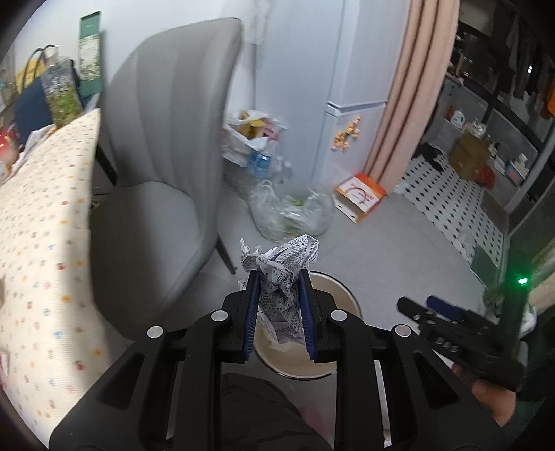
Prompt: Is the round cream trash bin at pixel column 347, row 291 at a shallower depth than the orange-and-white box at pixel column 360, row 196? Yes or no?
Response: Yes

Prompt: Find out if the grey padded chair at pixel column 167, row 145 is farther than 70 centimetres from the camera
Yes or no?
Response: No

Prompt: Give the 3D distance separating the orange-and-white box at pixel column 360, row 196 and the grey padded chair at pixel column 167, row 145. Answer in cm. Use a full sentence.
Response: Between the orange-and-white box at pixel column 360, row 196 and the grey padded chair at pixel column 167, row 145, the distance is 96 centimetres.

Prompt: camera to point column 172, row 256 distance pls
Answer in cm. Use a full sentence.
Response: Point column 172, row 256 appears at a camera distance of 45 centimetres.

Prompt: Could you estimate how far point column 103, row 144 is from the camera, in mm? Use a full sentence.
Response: From where the picture was taken, point column 103, row 144 is about 615 millimetres away.

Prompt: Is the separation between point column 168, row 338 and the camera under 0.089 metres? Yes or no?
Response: Yes

